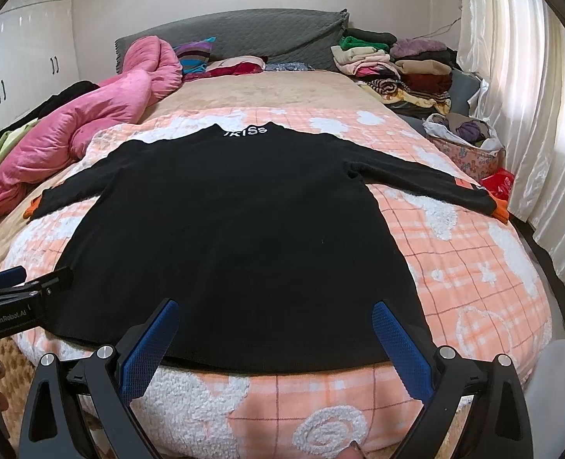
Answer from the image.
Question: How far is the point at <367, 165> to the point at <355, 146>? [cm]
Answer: roughly 10.6 cm

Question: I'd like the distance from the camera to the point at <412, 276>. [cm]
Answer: roughly 22.1 cm

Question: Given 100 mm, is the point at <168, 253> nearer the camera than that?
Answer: nope

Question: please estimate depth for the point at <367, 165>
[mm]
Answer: roughly 359 mm

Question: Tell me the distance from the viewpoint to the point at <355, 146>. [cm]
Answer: roughly 44.5 cm

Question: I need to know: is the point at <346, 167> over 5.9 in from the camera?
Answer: yep

